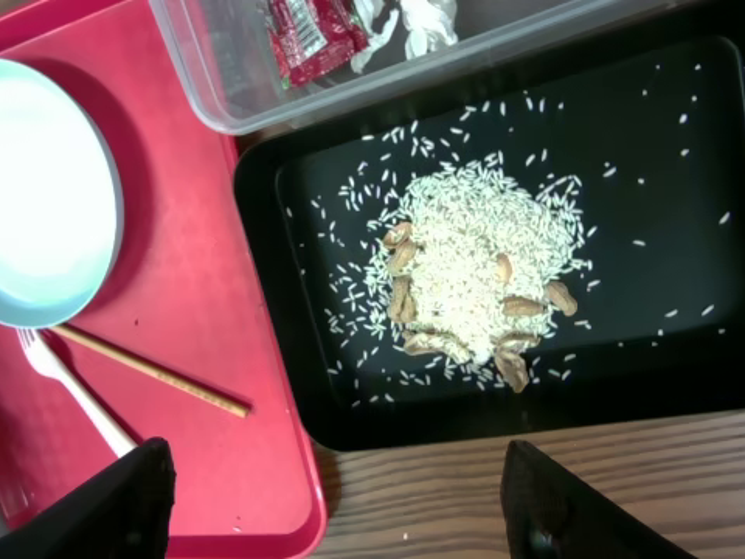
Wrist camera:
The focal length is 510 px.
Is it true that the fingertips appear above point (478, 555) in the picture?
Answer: Yes.
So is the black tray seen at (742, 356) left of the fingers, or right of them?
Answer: Right!
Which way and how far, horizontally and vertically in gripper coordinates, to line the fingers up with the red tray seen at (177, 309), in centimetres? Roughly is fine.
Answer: You'd move 11 centimetres left and 10 centimetres down.
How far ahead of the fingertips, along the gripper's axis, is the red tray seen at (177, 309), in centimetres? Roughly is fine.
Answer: Still 24 centimetres.
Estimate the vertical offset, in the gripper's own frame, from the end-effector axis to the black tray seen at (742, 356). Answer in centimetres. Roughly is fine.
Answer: It's 8 centimetres down in the gripper's frame.
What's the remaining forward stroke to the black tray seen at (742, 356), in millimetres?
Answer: 156 millimetres in the pointing direction.
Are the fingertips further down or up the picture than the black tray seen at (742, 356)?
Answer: In the picture, the fingertips appear further down.
